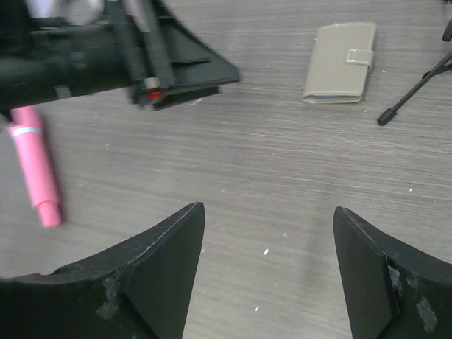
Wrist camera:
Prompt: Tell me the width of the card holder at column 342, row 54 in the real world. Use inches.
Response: ~3 in

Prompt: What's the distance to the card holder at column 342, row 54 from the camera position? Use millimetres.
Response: ~384 mm

